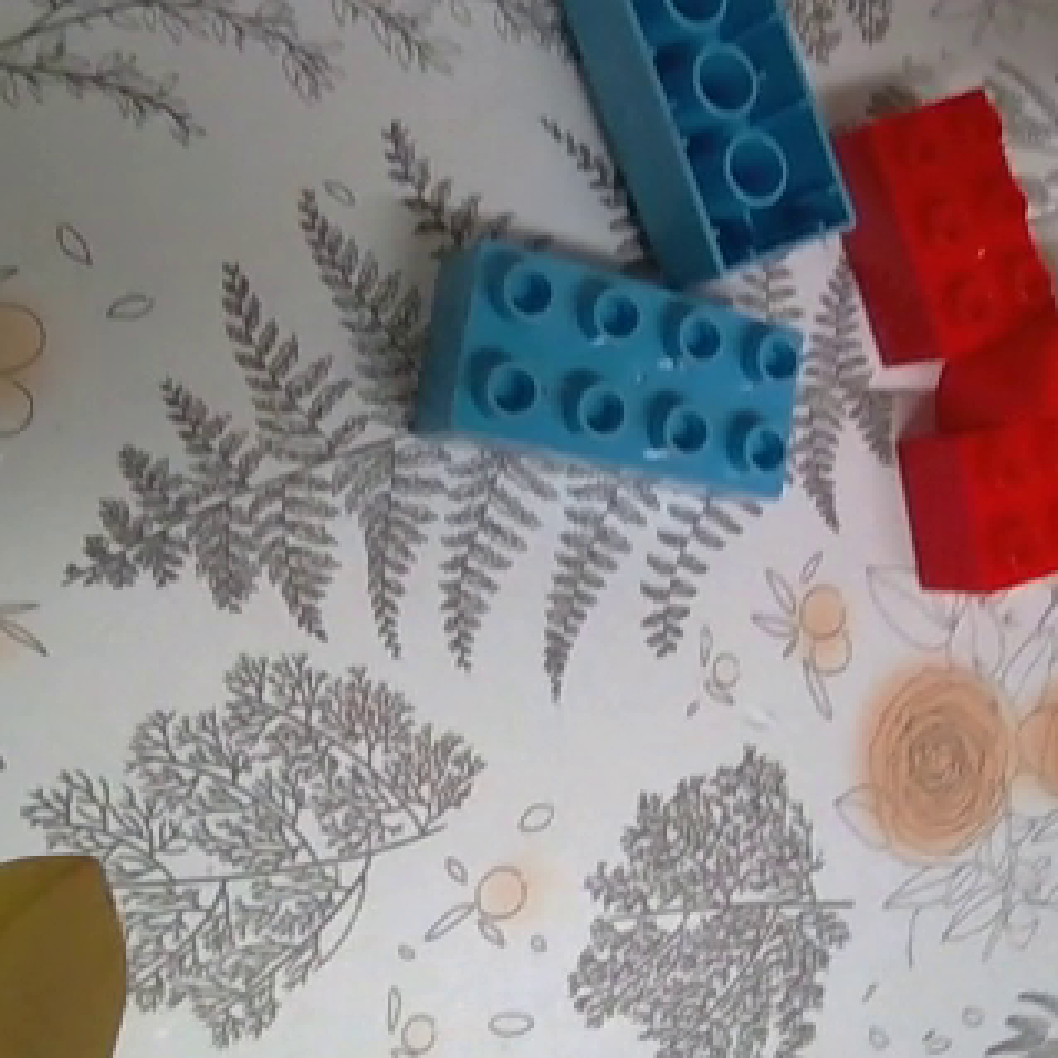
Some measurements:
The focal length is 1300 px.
the red lego at pixel (x=946, y=263) width (real):
0.04 m
